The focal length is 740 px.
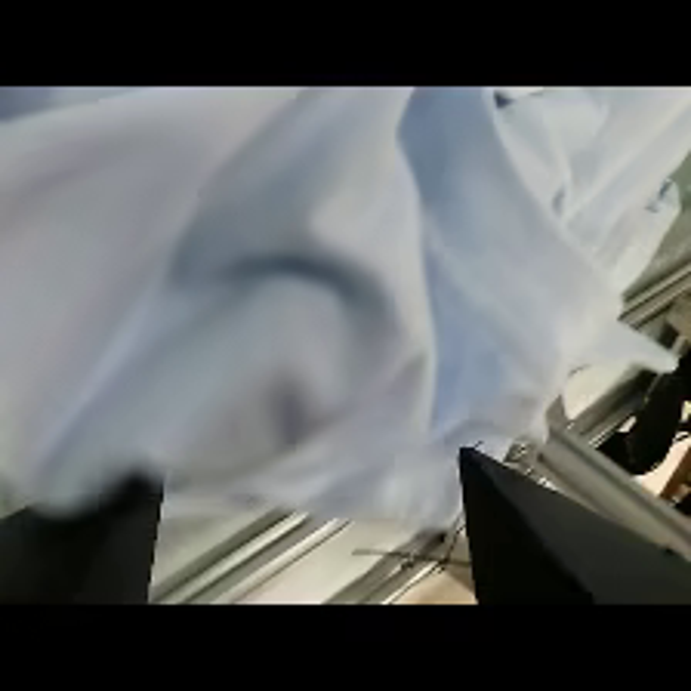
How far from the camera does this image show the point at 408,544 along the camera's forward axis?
0.447 metres

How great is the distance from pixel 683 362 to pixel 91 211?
541 millimetres

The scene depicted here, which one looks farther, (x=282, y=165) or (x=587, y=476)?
(x=587, y=476)

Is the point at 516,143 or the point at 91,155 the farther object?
the point at 516,143

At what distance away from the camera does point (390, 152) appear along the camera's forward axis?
0.223m

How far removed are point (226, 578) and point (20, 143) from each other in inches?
8.75

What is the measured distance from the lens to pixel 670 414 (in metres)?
0.594

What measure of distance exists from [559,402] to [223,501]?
27.0 cm

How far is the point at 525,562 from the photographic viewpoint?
3.58 inches

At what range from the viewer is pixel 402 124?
0.225 m

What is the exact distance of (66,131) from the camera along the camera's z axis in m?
0.160

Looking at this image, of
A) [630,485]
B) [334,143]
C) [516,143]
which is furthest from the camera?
[630,485]

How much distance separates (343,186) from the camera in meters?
0.218

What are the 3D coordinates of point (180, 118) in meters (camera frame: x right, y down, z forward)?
(-0.034, -0.057, 0.177)

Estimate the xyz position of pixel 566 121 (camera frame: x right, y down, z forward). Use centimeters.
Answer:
(9.5, -9.2, 28.8)

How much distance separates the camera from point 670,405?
1.938 feet

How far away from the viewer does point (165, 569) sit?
288 mm

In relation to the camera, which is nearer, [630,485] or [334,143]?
[334,143]

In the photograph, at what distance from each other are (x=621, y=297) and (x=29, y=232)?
1.255ft

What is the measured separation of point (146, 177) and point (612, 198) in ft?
0.822

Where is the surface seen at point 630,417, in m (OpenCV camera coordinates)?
(0.252, 0.049, 0.604)

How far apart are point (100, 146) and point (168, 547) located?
164mm

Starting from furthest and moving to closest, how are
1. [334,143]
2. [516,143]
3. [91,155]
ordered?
1. [516,143]
2. [334,143]
3. [91,155]
